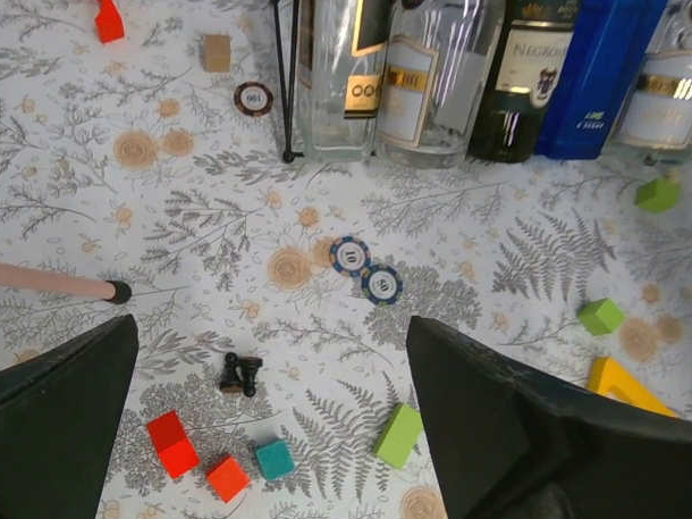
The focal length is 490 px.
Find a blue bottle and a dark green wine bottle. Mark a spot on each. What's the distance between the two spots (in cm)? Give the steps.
Blue bottle: at (621, 13), depth: about 41.8 cm
Dark green wine bottle: at (500, 109), depth: about 44.6 cm
Offset across the image: about 11.9 cm
Depth offset = 44.6 - 41.8 = 2.8 cm
Distance = sqrt(offset across the image^2 + depth offset^2) = sqrt(11.9^2 + 2.8^2) = 12.2 cm
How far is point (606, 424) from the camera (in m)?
0.069
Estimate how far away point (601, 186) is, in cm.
53.8
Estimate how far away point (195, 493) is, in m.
0.387
